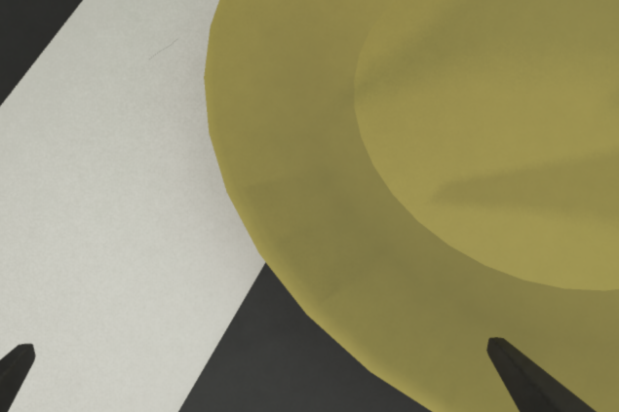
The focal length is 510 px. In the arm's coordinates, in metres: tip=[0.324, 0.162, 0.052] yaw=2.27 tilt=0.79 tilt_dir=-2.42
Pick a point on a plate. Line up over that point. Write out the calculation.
Plate: pixel (464, 181)
Going straight down, the gripper lands at: (265, 374)
Error right in the picture ≈ 0.065 m
Error up in the picture ≈ 0.058 m
Picture right, in the arm's axes = (cos(yaw), sin(yaw)) = (cos(2.27), sin(2.27)) = (-0.644, 0.765)
Picture up, in the arm's axes = (-sin(yaw), cos(yaw)) = (-0.765, -0.644)
Move = error right × picture right + error up × picture up = 0.065 × (-0.644, 0.765) + 0.058 × (-0.765, -0.644) = (-0.086, 0.012) m
Target = tip + move = (0.324, 0.162) + (-0.086, 0.012) = (0.238, 0.174) m
Length of the move = √((-0.086)² + 0.012²) = 0.087 m
Lined up to begin with (within 0.02 m)? 0.087 ≥ 0.02, so no
